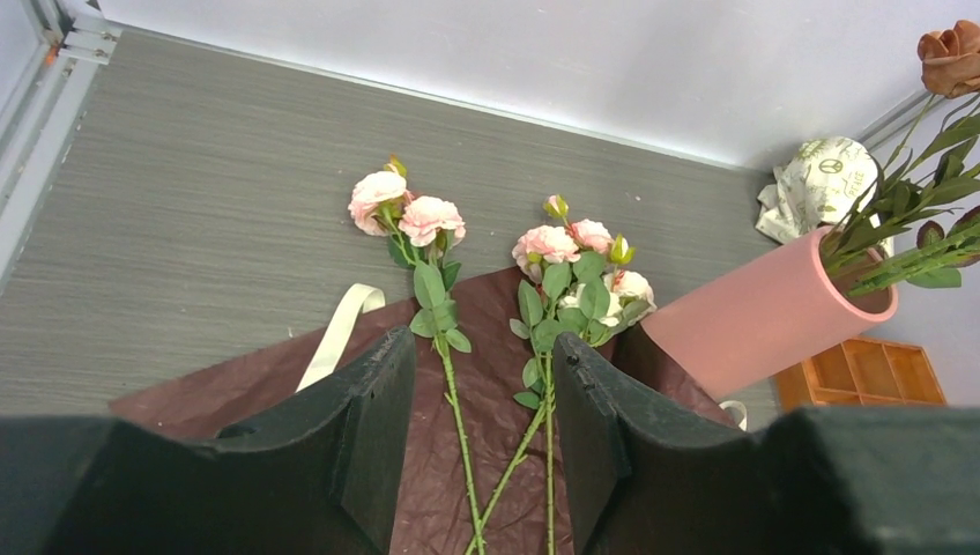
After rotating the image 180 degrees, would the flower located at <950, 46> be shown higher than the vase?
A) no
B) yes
A) no

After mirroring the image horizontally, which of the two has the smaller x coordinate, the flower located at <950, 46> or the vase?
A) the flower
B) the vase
A) the flower

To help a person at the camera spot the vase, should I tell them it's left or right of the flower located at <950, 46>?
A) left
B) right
A) left

